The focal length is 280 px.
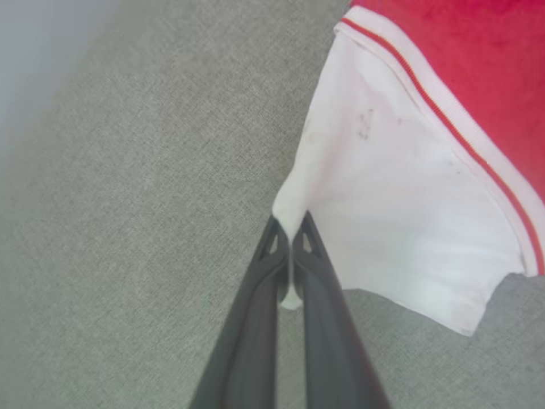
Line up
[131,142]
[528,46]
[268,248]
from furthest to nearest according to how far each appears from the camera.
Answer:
[131,142] > [528,46] > [268,248]

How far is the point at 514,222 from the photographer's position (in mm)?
117

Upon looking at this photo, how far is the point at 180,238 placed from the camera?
0.592 feet

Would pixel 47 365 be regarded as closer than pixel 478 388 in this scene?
No

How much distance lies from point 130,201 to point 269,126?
0.345 ft

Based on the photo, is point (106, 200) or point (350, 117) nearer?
point (350, 117)

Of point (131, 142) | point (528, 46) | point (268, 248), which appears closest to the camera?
point (268, 248)

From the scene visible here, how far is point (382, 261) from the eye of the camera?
138 millimetres

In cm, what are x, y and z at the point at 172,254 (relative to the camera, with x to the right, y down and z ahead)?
(-6.2, 3.1, 18.2)

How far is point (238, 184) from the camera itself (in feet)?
0.56

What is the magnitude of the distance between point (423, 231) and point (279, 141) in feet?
0.30

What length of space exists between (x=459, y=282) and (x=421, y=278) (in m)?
0.02

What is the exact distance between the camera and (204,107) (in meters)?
0.18

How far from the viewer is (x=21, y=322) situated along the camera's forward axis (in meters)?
0.22

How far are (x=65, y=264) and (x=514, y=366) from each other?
288 millimetres

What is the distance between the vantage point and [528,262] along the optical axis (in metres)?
0.12

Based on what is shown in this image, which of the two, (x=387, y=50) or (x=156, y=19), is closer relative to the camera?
(x=387, y=50)

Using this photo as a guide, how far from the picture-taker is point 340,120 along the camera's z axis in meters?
0.13

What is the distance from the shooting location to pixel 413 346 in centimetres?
14.4

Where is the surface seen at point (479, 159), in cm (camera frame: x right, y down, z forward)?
(9.9, -2.2, 12.1)

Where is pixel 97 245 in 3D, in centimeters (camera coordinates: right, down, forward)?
(-11.8, 2.7, 20.0)

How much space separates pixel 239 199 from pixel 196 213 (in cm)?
3.0

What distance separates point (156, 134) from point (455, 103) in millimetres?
177
